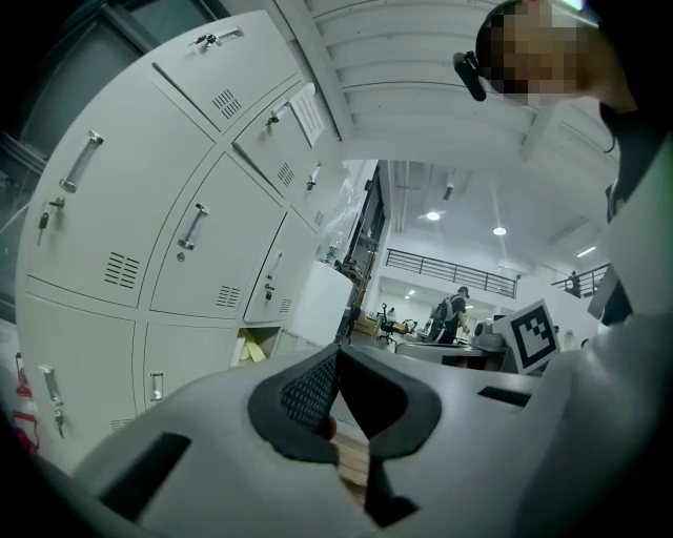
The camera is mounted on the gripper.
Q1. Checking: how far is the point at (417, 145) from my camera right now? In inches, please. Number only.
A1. 46.9

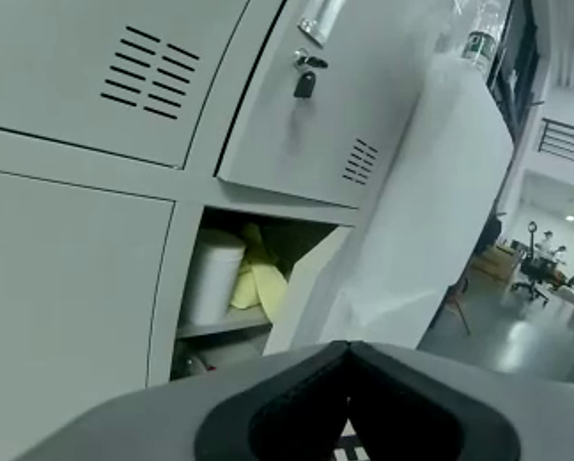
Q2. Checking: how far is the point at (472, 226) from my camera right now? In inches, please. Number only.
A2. 24.9

